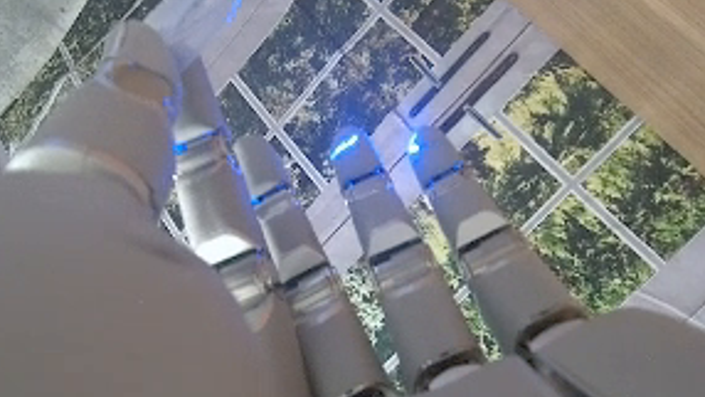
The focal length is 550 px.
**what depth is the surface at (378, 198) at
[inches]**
6.3 inches.

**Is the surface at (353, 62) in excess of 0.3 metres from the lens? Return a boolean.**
True

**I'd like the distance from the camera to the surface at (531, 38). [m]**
0.657 metres.

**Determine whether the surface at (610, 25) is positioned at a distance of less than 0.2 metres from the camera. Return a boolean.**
False

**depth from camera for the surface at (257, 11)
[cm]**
83.5 centimetres.

